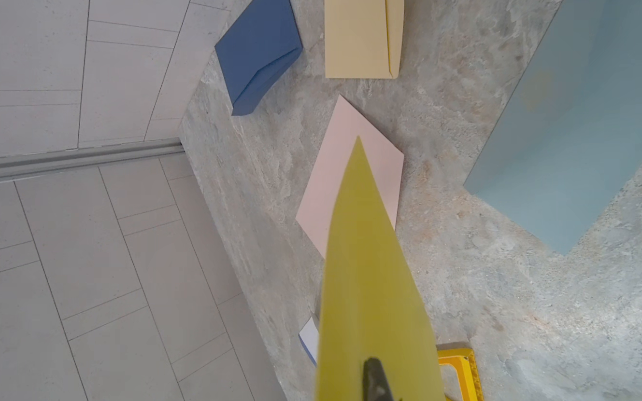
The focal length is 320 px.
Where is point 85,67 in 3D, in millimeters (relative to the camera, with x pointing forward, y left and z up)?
(567, 377, 203)

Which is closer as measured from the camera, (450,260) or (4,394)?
(450,260)

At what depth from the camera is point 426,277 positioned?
403mm

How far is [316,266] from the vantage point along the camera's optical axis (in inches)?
22.33

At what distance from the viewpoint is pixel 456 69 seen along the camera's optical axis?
12.39 inches

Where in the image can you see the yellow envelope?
[369,282]

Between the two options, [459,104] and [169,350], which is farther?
[169,350]

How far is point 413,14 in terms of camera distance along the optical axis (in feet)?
1.097

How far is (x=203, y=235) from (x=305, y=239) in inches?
15.05

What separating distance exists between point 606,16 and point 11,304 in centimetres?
91.6

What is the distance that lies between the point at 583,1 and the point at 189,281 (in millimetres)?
826

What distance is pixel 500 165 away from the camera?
0.304 metres

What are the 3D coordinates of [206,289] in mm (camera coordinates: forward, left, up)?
(811, 264, -194)

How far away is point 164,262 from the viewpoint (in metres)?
0.786

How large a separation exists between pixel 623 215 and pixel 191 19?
63.2cm

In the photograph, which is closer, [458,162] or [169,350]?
[458,162]

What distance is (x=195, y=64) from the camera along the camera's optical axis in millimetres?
662

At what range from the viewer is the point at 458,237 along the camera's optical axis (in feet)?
1.175
